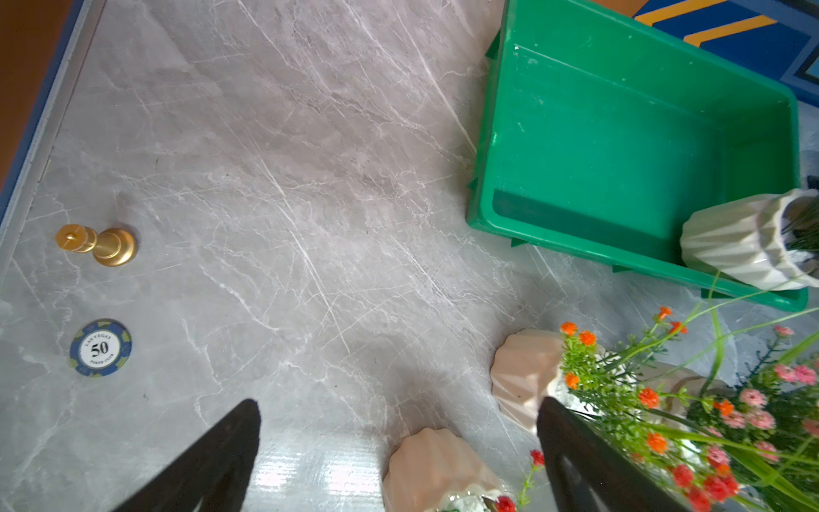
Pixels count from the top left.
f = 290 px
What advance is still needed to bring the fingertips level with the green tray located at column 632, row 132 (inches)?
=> 12.6
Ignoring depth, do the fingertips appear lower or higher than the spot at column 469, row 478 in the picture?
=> higher
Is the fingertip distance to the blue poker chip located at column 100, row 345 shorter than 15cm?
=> no
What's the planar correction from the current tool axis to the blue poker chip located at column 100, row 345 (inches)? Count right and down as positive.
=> [-9.3, 3.0]
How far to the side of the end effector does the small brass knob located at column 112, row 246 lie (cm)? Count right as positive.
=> -22.3
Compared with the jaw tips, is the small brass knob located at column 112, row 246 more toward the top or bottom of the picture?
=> top
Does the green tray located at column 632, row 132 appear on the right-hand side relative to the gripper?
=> yes
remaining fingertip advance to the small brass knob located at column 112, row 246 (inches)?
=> 5.4
